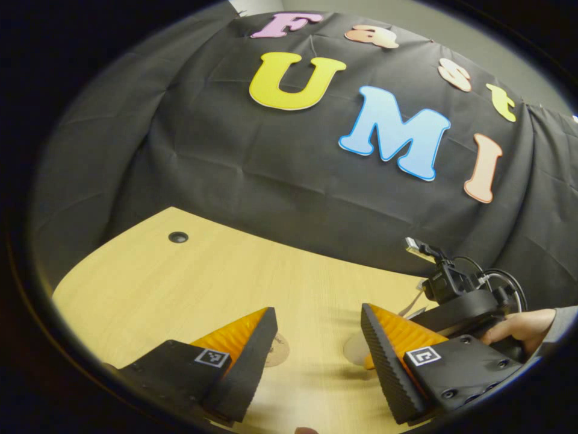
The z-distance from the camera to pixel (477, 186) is 59.0 cm.
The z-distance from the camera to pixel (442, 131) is 55.5 cm.
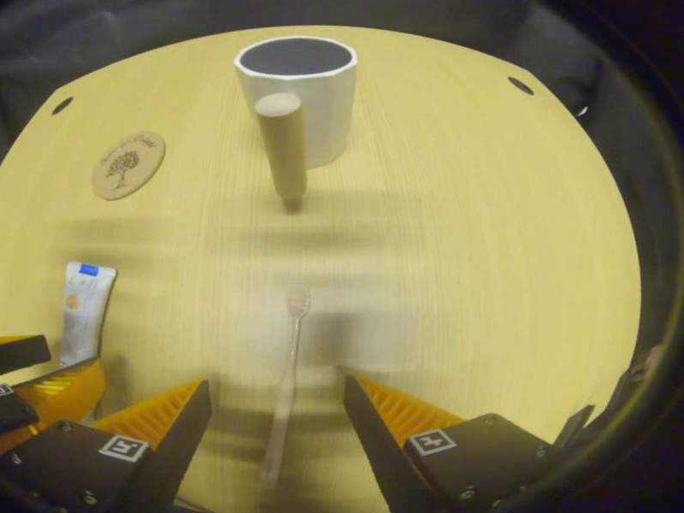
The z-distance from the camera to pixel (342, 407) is 15.9 cm.
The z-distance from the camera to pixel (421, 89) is 26.6 cm.
